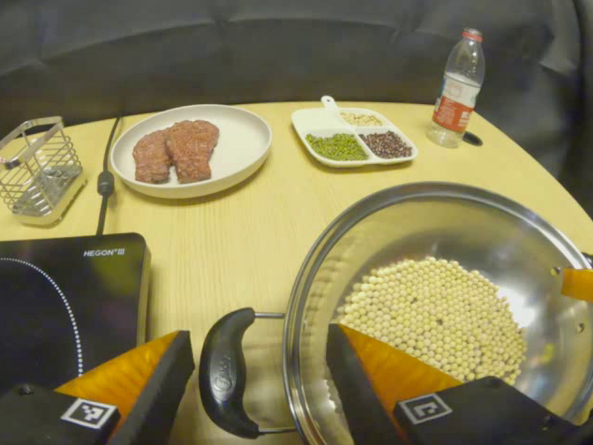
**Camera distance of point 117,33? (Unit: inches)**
roughly 13.2 in

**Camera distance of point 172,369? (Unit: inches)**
roughly 4.5 in

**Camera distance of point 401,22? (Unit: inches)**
roughly 16.9 in

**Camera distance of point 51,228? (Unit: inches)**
roughly 10.7 in

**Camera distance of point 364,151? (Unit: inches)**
roughly 15.8 in

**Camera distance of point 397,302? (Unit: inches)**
roughly 9.1 in

